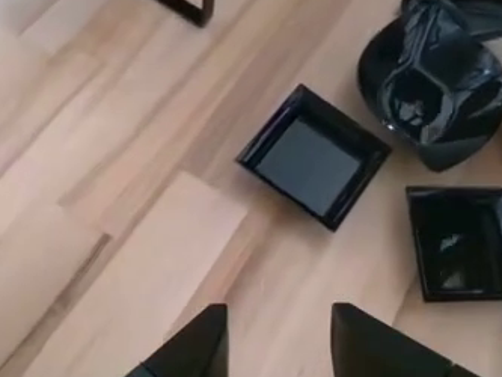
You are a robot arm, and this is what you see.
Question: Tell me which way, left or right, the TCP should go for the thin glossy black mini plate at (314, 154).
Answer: Right, no doubt.

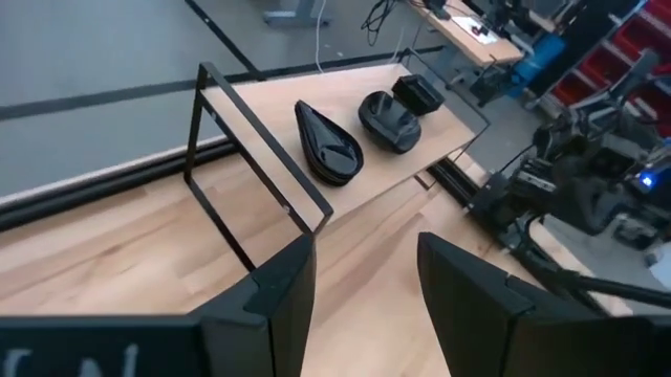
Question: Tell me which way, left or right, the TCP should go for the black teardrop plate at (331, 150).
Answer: Left, no doubt.

